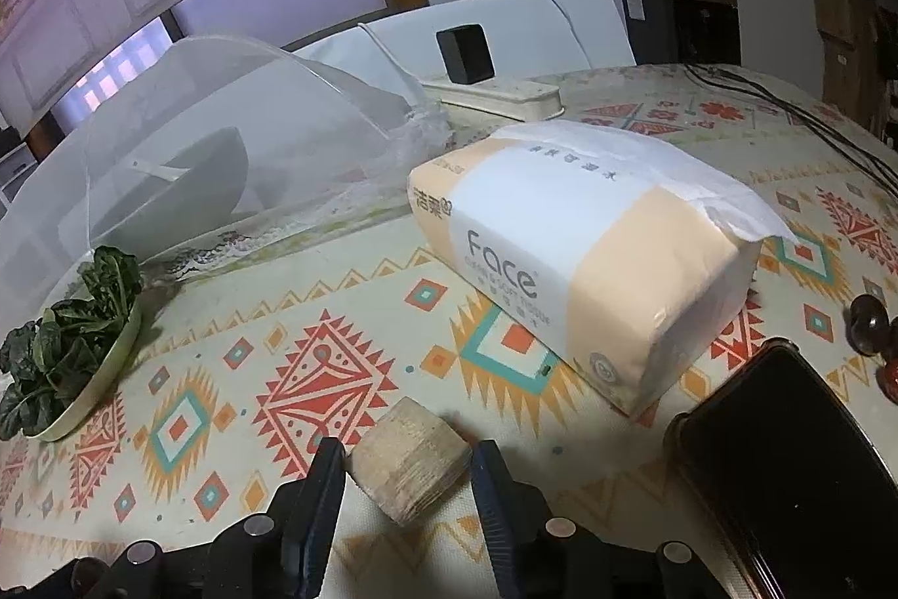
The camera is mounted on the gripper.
> Were this image turned on its side clockwise, would the tan block @ 412,455 be shown below or above the tissue pack?
Above.
> Putting the tissue pack into the spot the tan block @ 412,455 currently occupies means moving it which way in the image, left or right?
Left.
